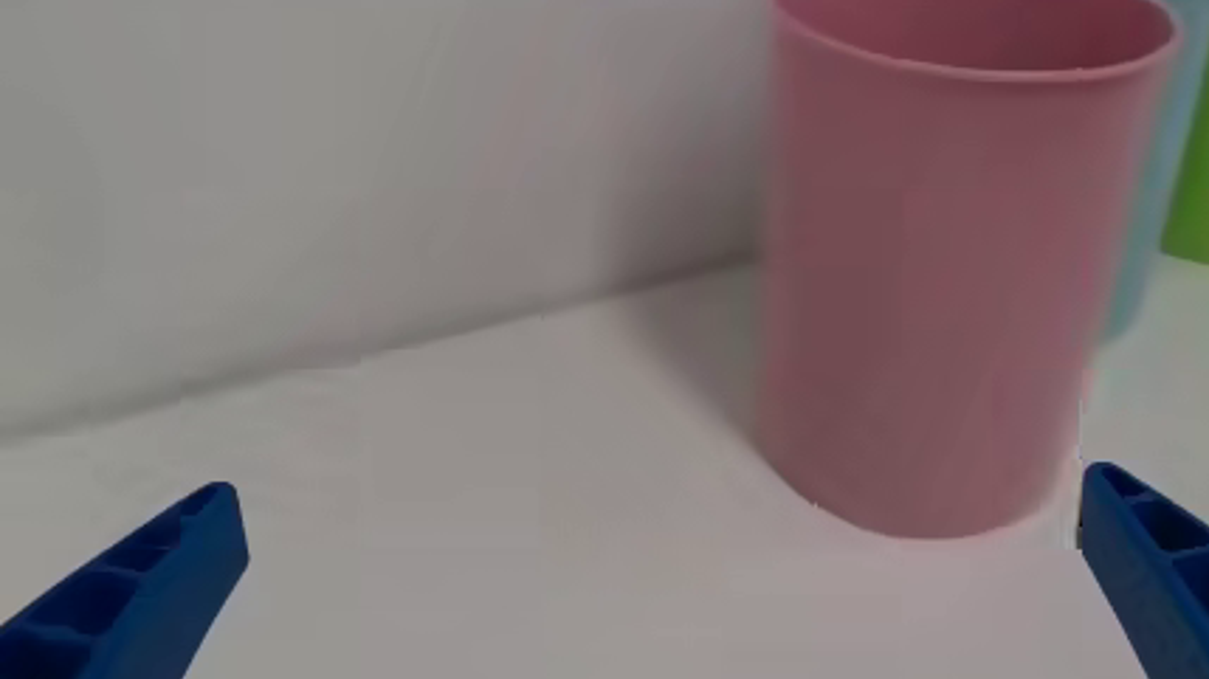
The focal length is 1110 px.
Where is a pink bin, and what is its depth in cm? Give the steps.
Position in the image: (959, 246)
Endpoints: (764, 236), (1119, 249)
Size in the image = sqrt((1119 - 764)^2 + (249 - 236)^2) = 355 px
True size ≈ 14.6 cm
Depth = focal length * true size / size in the image = 1110 * 14.6 / 355 = 45.7 cm
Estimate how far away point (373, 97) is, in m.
0.548
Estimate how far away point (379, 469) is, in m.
0.531
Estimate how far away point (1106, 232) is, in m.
0.438
